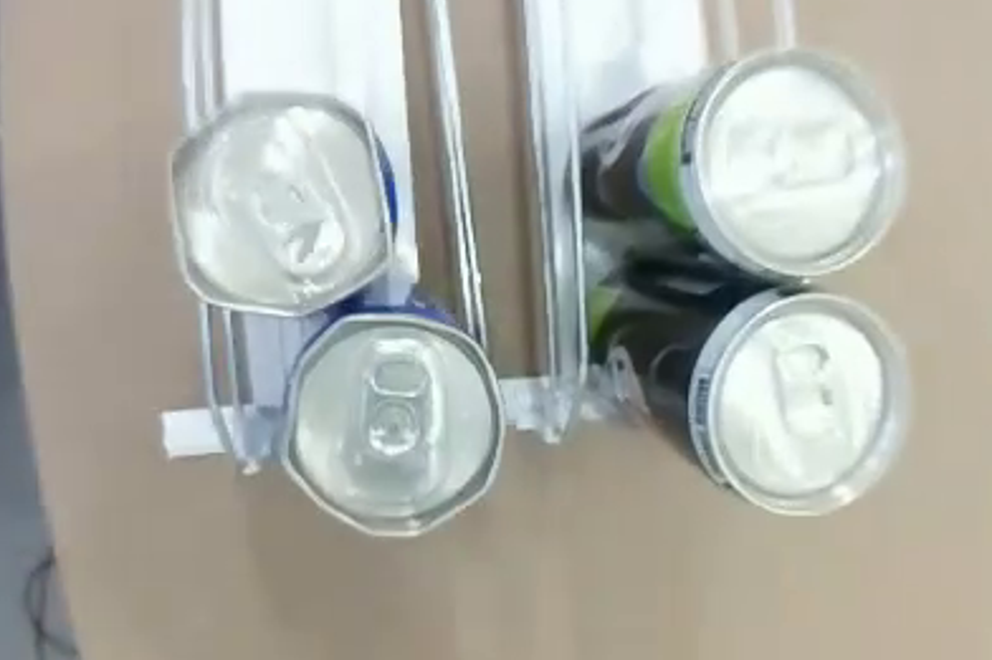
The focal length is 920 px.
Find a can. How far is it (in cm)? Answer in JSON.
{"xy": [284, 183], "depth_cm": 18.5}
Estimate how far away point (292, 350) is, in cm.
33.0
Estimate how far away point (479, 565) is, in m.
0.365
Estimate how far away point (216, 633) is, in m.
0.361
